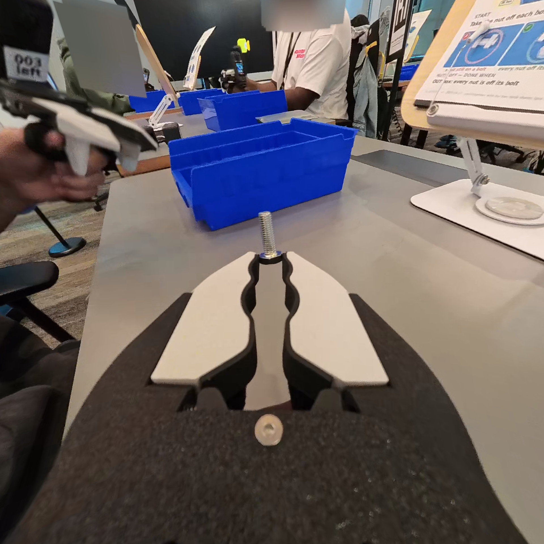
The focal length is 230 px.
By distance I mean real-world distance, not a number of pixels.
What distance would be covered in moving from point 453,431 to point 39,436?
0.967ft

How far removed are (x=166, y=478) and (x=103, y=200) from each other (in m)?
3.151

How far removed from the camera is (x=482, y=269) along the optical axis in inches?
10.13

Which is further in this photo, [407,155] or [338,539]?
[407,155]

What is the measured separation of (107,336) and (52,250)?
2.104 metres

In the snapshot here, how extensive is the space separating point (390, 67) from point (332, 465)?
1703mm

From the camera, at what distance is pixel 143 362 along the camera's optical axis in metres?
0.067

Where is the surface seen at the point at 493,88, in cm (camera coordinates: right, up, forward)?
(24.1, 19.9, 24.7)

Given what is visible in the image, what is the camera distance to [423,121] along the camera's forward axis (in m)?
0.310

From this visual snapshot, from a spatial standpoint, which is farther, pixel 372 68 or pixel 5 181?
pixel 372 68

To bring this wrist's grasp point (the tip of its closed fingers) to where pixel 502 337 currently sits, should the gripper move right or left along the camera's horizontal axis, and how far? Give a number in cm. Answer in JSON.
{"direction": "right", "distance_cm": 19.8}

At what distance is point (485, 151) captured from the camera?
223.0 cm

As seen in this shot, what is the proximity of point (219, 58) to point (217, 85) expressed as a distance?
0.985 feet

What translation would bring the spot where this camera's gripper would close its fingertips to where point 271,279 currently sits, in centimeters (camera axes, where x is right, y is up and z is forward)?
(-0.1, -1.8, 13.2)

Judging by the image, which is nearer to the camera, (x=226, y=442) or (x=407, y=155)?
(x=226, y=442)

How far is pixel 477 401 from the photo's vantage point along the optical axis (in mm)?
162

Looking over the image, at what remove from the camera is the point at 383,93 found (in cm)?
128.1

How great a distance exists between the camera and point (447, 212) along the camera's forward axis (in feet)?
1.140

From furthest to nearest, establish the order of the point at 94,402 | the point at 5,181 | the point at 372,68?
the point at 372,68 → the point at 5,181 → the point at 94,402

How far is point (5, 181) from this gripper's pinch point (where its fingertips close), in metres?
0.360

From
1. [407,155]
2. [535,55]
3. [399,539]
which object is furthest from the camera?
[407,155]

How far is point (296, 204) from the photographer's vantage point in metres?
0.417

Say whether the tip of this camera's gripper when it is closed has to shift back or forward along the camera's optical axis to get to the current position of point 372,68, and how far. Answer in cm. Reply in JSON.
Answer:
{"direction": "forward", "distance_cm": 95.9}

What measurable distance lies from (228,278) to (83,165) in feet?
0.851

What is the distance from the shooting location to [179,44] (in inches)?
112.22

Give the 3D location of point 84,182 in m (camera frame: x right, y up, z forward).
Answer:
(-0.240, 0.114, 0.293)

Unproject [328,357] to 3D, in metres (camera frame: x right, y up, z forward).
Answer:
(0.017, -0.026, 0.069)
